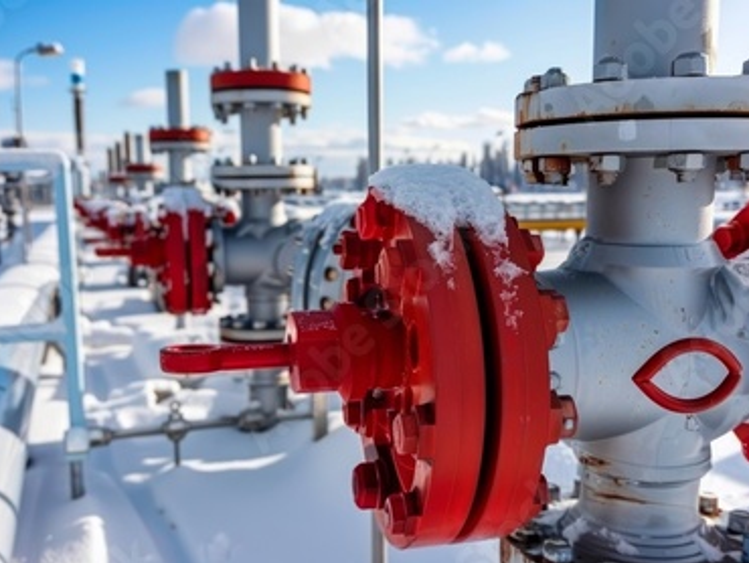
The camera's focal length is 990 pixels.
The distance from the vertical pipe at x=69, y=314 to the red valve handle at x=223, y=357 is 5 feet.
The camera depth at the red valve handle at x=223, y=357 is 5 feet.
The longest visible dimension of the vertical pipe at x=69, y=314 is 3 feet.
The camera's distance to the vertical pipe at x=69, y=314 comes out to 9 feet.
